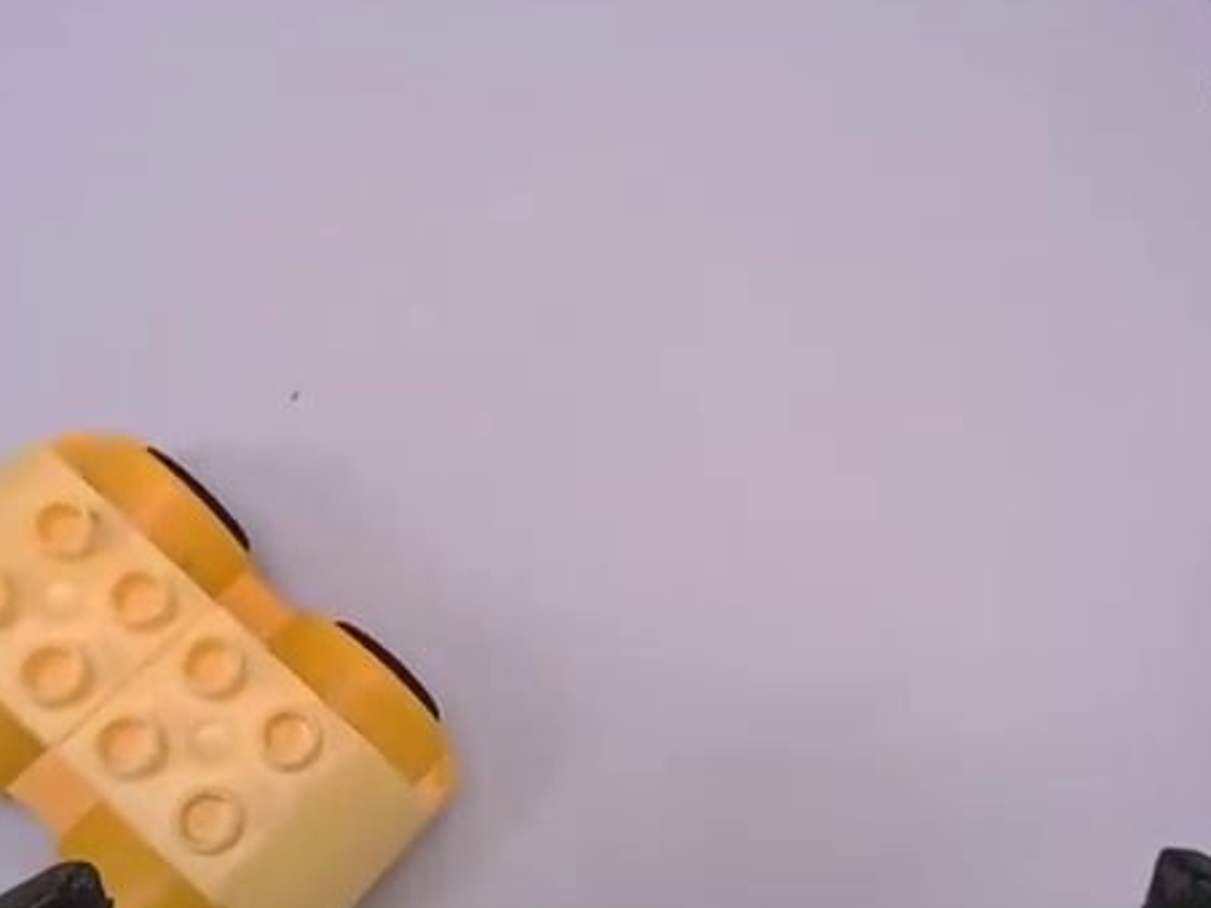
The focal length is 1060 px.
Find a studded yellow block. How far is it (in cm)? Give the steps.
Pixel: (73, 638)
Edges: (40, 816), (261, 579)
Size in pixels = √((261 − 40)² + (816 − 579)²) = 324 px
Real size ≈ 5.0 cm
Depth = focal length × real size / size in pixels = 1060 × 5.0 / 324 = 16.4 cm
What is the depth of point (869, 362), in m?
0.255
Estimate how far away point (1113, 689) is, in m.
0.239
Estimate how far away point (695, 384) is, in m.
0.242
